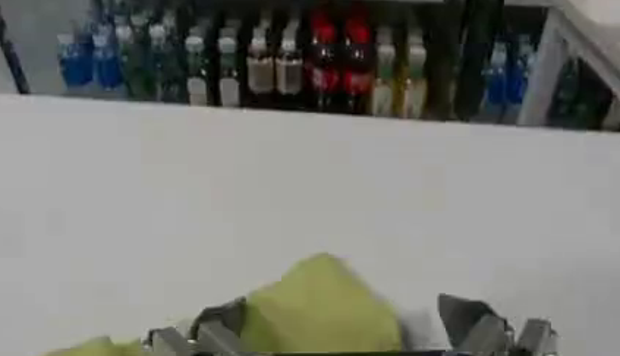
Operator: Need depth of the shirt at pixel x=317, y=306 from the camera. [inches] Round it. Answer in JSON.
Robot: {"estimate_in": 9}
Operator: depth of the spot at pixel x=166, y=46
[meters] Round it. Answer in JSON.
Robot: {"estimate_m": 1.12}
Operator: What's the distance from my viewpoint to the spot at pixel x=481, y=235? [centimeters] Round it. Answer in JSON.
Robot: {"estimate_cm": 27}
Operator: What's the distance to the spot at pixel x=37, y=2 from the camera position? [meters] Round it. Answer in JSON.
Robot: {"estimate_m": 1.13}
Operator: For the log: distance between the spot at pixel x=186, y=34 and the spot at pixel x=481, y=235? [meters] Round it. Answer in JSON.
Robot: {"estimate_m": 1.04}
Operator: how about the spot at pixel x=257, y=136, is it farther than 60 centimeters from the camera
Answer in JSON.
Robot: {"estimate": false}
